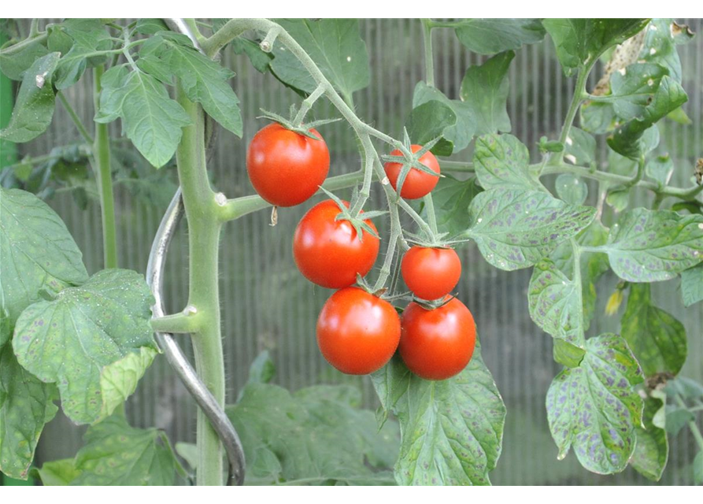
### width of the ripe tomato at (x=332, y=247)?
1.9 in

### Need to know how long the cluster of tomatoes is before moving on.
7.2 in

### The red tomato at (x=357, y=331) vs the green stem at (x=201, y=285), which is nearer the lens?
the red tomato

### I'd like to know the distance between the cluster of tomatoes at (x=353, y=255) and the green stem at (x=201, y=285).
5.7 in

